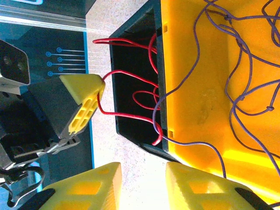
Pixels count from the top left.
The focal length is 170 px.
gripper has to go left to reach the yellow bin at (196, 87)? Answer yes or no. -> No.
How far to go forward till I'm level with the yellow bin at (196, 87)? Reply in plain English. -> The forward offset of the yellow bin at (196, 87) from the gripper's fingertips along the approach axis is 7.9 cm.
